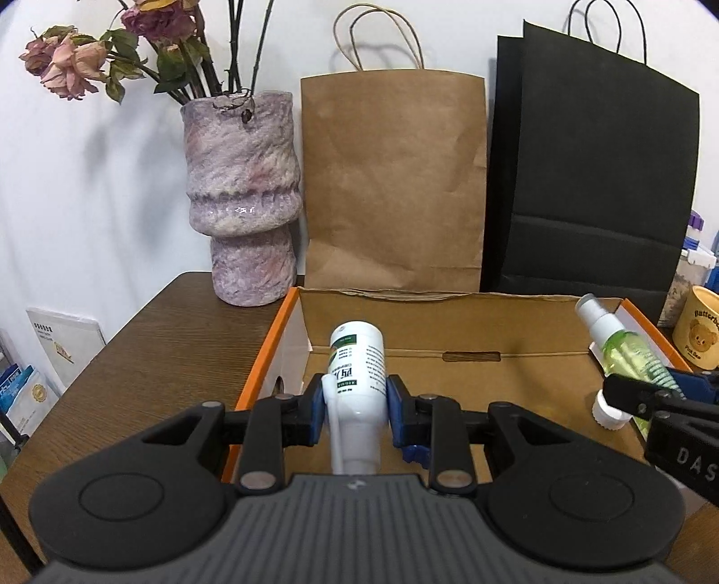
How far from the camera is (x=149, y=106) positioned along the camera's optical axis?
14.66 inches

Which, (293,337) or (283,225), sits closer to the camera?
(293,337)

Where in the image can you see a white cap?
(607,409)

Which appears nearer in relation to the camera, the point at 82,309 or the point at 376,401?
the point at 376,401

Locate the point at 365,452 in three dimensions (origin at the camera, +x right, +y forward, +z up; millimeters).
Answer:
(3, 121, -59)

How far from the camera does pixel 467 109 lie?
0.972 feet

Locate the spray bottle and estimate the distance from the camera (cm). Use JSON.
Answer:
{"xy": [629, 355], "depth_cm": 13.6}

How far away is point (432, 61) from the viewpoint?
1.044ft

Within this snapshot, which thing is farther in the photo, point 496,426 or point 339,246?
point 339,246

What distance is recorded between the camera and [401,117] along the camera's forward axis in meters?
0.309

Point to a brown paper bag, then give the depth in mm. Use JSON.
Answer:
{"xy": [396, 179], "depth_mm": 334}

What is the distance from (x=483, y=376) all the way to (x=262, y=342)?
216 mm

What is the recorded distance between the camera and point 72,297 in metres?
0.593

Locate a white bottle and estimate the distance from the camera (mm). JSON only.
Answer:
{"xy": [357, 387], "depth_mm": 135}

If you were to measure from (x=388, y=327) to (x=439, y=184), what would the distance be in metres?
0.159

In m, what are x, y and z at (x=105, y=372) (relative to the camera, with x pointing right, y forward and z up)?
(-0.265, 0.274, -0.076)

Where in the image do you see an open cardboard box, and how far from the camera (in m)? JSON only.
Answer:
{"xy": [450, 323], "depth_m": 0.289}

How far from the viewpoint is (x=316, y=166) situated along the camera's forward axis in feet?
1.172

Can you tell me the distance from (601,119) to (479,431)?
0.326m

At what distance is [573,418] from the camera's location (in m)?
0.231

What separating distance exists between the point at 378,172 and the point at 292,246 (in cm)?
14.3

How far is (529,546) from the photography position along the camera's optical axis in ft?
0.122
